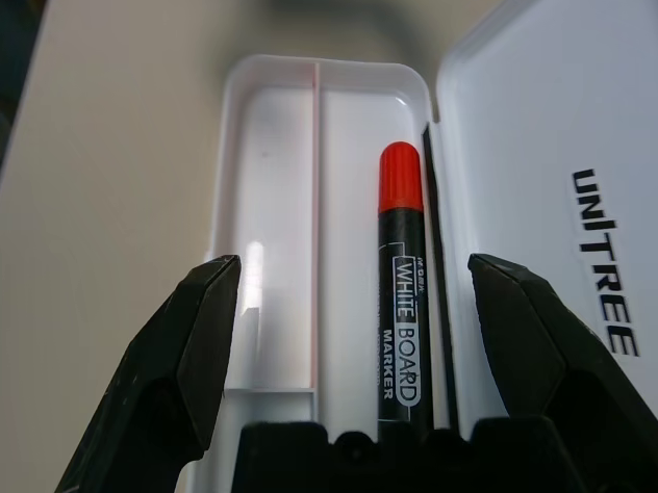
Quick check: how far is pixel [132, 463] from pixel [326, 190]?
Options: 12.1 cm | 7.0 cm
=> 12.1 cm
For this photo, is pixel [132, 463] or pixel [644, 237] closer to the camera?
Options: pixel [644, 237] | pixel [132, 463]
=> pixel [132, 463]
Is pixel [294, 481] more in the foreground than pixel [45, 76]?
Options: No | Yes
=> Yes
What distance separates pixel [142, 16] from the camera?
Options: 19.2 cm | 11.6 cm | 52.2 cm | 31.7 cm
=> 19.2 cm
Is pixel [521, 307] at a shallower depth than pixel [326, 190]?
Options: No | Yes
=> Yes
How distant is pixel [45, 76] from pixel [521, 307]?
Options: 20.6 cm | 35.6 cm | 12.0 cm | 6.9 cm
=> 20.6 cm
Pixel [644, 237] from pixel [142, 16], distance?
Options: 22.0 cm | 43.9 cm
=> 22.0 cm
